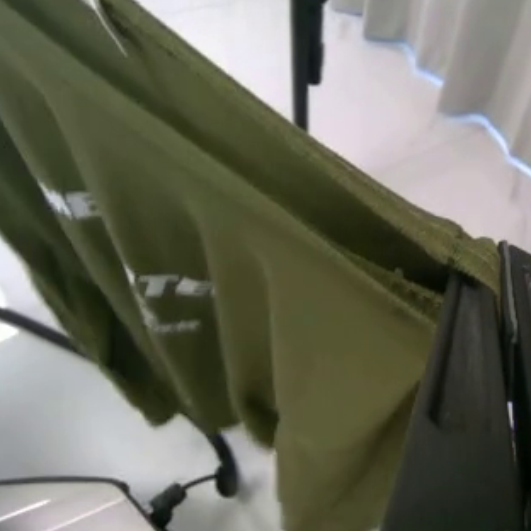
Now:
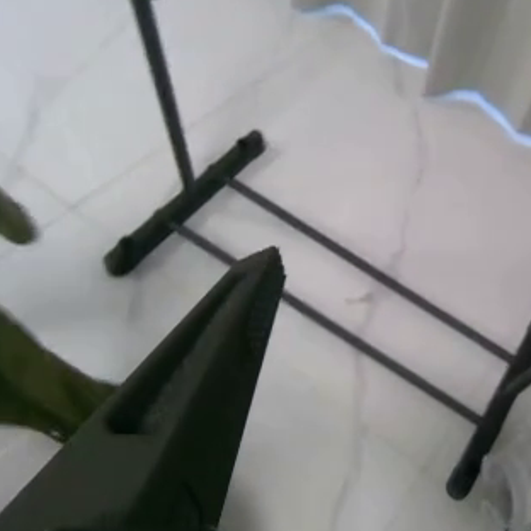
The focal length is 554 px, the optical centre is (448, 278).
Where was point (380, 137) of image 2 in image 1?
[485, 236]
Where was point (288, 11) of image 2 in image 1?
[433, 113]
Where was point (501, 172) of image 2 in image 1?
out of view
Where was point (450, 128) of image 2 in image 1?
out of view
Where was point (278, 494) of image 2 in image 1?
out of view
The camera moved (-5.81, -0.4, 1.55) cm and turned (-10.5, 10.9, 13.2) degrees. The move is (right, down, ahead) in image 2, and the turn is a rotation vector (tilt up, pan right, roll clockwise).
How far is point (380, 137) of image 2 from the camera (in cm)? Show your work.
Match in image 1: (485, 236)
Lens distortion: small
Without the rotation = (485, 236) rotated by (10.5, -10.9, -13.2) degrees = (356, 136)
Disparity in x = 356 − 380 = -24 px
Pixels from centre = 356 − 448 = -92 px
Depth = (focal length × move right − pixels from centre × move ahead) / disparity = (554 × (-5.81) − (-92) × 1.55) / (-24) = (-3218.74 − (-142.6)) / (-24) = -3076.14 / (-24) = 128.2 cm
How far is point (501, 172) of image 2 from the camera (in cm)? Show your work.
Match in image 1: out of view, so can't triangulate
Estimated depth ≈ 133.7 cm
